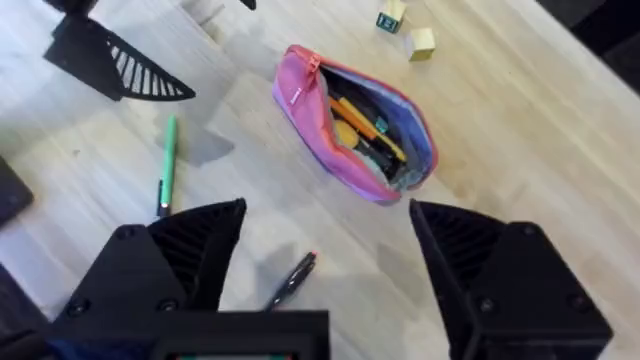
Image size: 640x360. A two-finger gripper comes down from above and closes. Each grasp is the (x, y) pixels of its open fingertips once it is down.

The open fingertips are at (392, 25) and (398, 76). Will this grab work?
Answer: No

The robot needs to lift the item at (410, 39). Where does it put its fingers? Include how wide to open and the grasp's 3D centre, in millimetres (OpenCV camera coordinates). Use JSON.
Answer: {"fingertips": [[393, 54], [440, 44]], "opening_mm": 71, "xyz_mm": [128, -173, 507]}

